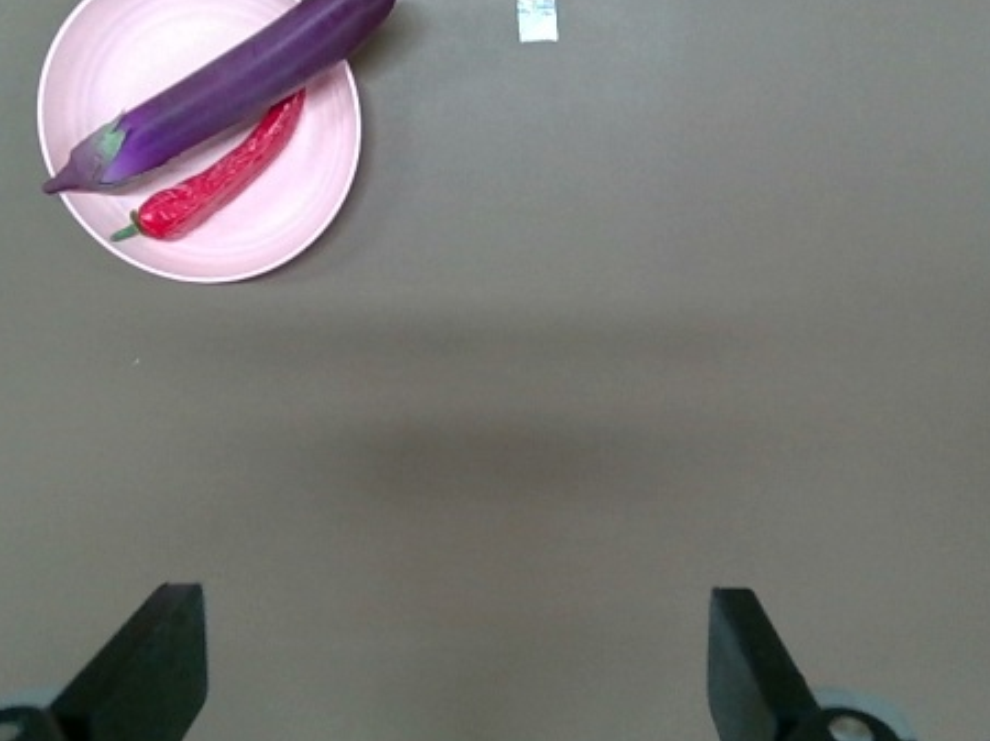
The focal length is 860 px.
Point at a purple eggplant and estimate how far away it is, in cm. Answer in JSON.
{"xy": [315, 36], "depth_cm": 47.9}
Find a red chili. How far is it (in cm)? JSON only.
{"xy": [179, 207], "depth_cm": 53.3}
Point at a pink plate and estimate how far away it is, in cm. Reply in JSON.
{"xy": [163, 18], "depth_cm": 53.5}
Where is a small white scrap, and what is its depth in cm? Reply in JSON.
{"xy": [535, 7], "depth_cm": 54.4}
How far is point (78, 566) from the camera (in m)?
0.594
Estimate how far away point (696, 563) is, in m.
0.602
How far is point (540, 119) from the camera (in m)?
0.554
